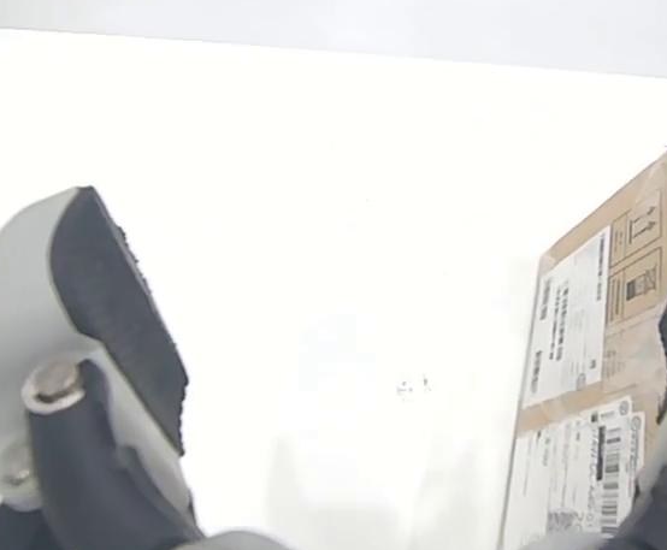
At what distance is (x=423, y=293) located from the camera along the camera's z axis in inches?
16.38

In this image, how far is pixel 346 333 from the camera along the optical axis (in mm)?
397

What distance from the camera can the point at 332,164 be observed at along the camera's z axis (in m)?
0.439

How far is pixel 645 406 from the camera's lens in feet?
0.836

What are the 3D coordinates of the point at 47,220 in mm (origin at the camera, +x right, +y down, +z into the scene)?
(-44, -9, 93)

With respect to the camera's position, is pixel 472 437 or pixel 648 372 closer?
pixel 648 372

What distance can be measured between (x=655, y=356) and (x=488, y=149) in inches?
10.08

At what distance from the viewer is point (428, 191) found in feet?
1.462

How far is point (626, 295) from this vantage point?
29.7 centimetres

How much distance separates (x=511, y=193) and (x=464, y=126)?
2.77 inches

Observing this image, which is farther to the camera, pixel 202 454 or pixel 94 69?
pixel 94 69

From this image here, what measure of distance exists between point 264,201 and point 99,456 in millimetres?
353

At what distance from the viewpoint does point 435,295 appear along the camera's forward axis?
417mm

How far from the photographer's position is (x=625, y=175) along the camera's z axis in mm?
485

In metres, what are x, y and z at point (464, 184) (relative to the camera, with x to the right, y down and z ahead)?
(0.105, -0.072, 0.453)

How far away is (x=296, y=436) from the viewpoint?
0.371m

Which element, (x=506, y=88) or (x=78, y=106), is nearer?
(x=78, y=106)

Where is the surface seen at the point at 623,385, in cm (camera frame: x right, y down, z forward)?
(14.4, 5.6, 27.8)

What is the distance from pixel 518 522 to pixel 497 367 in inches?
3.98

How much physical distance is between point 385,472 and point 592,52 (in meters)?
1.413

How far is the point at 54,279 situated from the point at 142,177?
0.345 meters

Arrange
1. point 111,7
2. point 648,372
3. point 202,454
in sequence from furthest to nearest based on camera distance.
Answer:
point 111,7 → point 202,454 → point 648,372

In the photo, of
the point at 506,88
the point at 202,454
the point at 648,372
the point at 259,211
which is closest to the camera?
the point at 648,372
